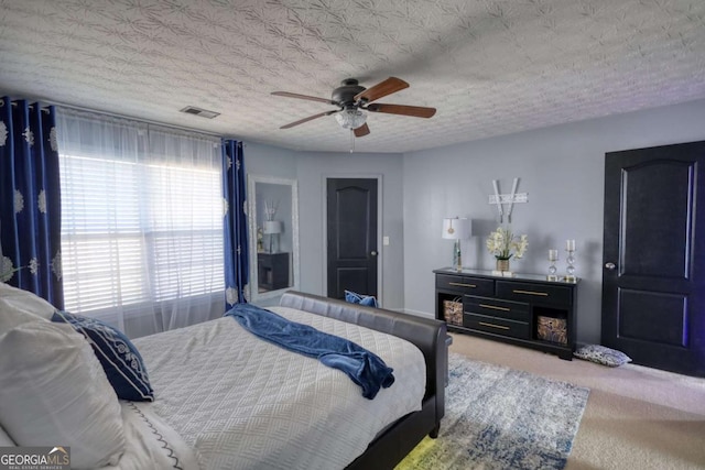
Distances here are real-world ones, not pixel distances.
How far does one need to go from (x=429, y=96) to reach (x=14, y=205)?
3.42 m

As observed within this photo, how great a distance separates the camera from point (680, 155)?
2.98 meters

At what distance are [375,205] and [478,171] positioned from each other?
150 cm

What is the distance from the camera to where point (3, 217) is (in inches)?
102

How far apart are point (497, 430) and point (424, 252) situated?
287 cm

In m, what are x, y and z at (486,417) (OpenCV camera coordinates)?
(0.94, 1.29, 2.34)

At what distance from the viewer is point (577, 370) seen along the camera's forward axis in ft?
10.2

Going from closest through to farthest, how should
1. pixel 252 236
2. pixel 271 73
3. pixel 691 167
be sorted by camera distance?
pixel 271 73 → pixel 691 167 → pixel 252 236

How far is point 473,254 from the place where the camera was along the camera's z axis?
14.4 ft

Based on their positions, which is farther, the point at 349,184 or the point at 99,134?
the point at 349,184

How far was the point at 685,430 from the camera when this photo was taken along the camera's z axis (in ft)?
7.22

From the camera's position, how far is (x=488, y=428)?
7.29 feet

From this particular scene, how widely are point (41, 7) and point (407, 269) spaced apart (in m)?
4.47

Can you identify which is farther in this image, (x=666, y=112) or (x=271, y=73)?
(x=666, y=112)

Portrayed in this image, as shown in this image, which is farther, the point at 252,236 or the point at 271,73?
the point at 252,236

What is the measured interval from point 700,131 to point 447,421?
3337 mm

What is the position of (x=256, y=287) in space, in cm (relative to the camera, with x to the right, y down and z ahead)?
(-126, 69, 436)

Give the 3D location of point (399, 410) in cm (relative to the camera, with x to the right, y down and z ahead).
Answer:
(25, 94, 179)

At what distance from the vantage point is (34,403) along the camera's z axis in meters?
0.96

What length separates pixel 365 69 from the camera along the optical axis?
2.24 m

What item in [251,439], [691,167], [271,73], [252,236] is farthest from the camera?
[252,236]

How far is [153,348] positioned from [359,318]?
1.37m

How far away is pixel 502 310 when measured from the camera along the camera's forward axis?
3.71 metres
